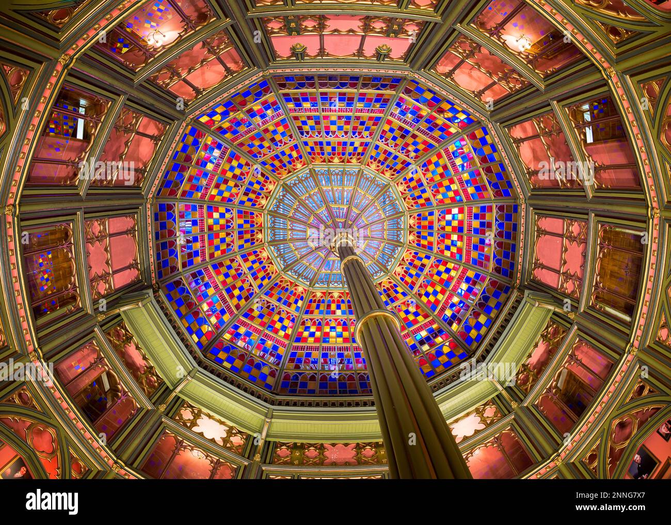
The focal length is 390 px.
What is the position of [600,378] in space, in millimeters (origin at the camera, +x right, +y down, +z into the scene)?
(7845, 3445, 11539)

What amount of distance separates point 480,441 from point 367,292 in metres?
7.11

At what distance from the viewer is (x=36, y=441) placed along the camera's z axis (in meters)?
9.93

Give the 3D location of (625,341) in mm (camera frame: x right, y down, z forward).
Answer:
(7806, 2134, 10500)

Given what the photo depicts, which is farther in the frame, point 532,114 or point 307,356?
point 307,356

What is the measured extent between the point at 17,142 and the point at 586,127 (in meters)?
13.7

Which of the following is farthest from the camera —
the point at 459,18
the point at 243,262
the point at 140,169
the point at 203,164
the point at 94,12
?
the point at 243,262

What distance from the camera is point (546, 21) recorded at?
30.6ft

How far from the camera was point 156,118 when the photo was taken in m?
12.6

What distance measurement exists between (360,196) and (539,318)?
32.3 ft

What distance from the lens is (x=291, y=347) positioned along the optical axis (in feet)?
61.1

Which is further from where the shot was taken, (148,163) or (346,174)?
(346,174)

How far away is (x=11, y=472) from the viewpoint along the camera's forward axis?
9359 millimetres

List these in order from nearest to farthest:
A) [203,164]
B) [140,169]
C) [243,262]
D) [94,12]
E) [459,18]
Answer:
[94,12]
[459,18]
[140,169]
[203,164]
[243,262]

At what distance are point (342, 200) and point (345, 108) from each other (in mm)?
4811

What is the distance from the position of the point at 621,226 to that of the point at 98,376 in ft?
52.0

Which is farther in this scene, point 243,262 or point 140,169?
point 243,262

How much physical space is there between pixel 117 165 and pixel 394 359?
405 inches

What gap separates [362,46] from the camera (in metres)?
11.9

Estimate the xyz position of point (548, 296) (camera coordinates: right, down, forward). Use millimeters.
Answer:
(7633, 1212, 13977)

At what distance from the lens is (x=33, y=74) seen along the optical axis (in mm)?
8125

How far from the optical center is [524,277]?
15156 millimetres

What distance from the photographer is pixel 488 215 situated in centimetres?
1653
